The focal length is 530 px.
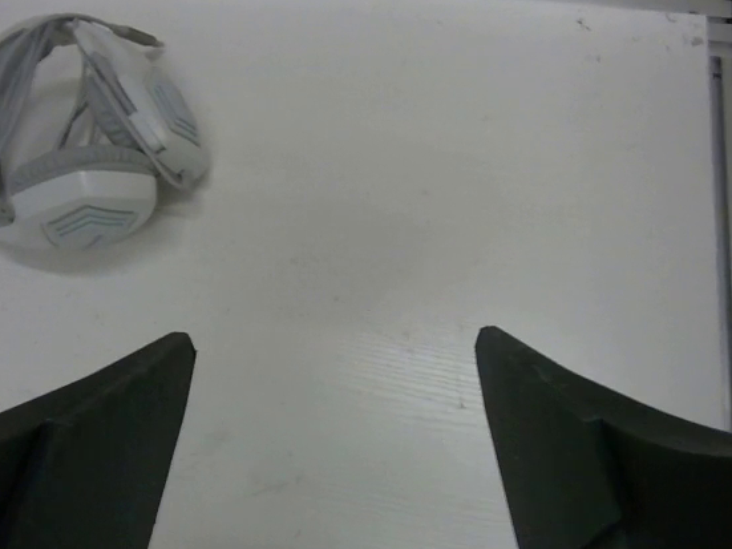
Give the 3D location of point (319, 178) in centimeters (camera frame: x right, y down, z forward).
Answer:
(-4.0, -8.2, 44.9)

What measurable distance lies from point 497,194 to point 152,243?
292 millimetres

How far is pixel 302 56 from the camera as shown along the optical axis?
49.4 cm

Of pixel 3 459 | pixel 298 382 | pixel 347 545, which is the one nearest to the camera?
pixel 3 459

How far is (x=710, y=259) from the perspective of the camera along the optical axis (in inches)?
15.93

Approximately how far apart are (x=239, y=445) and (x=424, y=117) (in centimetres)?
31.0

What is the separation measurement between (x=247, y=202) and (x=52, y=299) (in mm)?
182

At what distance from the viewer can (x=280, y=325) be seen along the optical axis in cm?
40.9

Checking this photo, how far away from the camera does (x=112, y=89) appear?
1.281ft

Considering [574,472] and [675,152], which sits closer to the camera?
[574,472]

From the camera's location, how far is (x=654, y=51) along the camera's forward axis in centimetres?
47.0

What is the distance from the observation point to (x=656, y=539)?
0.209 ft

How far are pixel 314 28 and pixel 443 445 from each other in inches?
15.62

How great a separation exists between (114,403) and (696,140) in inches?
19.21

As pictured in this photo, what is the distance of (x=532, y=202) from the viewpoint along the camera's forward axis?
1.407 ft

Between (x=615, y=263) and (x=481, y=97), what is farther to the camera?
(x=481, y=97)

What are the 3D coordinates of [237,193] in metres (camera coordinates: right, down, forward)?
(-0.111, -0.070, 0.450)

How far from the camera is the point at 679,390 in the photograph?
374 mm

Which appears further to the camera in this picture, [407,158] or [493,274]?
[407,158]

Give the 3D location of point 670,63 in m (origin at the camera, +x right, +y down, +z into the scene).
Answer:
(0.269, -0.187, 0.465)

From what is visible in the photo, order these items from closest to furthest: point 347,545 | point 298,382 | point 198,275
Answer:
point 347,545, point 298,382, point 198,275

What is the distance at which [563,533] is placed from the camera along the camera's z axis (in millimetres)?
90

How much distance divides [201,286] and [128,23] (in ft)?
1.000
